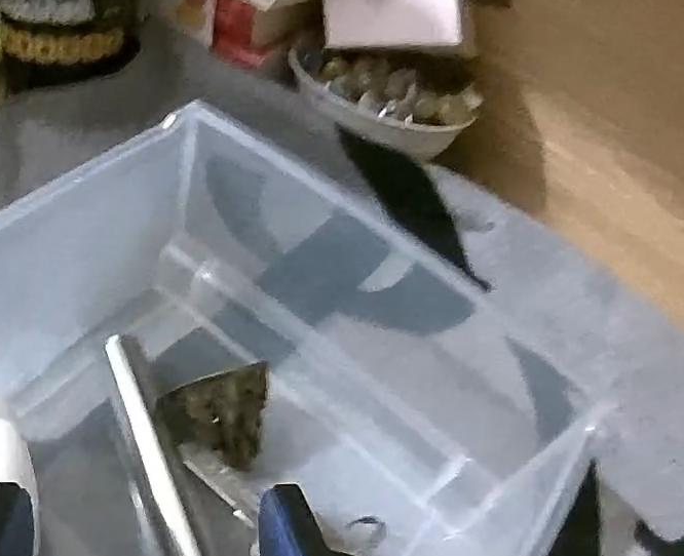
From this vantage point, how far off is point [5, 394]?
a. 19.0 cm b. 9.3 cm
a
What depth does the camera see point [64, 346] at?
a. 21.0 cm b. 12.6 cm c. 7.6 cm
a
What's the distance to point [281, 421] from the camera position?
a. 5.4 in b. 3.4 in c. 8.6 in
c
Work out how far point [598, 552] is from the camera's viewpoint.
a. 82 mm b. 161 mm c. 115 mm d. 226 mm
d
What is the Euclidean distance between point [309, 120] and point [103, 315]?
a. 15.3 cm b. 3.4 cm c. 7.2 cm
a
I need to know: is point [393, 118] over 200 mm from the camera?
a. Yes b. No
a
